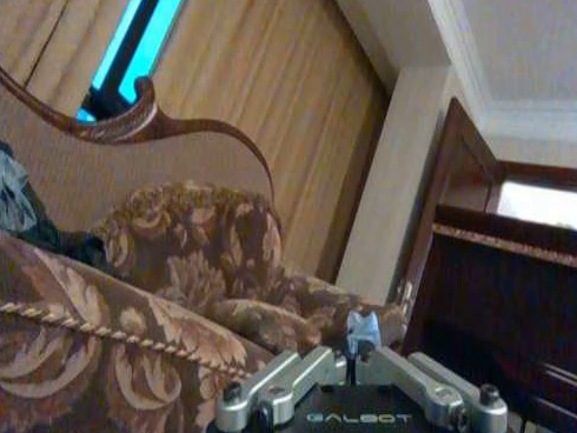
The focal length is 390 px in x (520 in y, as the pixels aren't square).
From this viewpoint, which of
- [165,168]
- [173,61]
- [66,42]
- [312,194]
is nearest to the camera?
[165,168]

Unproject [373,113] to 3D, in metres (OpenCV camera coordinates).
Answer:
(0.833, -0.755, 3.670)

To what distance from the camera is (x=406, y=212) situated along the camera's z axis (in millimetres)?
2722

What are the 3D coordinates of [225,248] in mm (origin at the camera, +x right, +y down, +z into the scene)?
(-251, 97, 1581)

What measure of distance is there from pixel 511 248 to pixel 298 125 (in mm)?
2515

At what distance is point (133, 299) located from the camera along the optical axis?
0.709 meters

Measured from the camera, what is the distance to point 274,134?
2.905 metres

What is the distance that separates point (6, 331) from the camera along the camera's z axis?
0.539 metres

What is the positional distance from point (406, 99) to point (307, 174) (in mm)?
929

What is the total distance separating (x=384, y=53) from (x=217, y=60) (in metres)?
1.469

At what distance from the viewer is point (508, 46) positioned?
278.6cm

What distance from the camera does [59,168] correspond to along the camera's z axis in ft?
4.537

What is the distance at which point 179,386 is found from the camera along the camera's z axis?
0.713m

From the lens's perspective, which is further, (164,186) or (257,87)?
(257,87)

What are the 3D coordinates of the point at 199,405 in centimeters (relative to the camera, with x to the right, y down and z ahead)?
(-16.6, 26.6, 73.9)

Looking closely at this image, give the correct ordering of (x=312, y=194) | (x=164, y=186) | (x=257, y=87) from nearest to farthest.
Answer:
(x=164, y=186)
(x=257, y=87)
(x=312, y=194)

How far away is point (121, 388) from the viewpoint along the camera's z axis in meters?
0.640

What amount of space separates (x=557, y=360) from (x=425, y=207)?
2.131 m

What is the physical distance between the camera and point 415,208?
8.948 feet

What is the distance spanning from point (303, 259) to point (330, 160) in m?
0.692

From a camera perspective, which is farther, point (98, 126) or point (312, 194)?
point (312, 194)

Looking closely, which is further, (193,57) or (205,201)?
(193,57)

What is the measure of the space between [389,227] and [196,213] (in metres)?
1.703
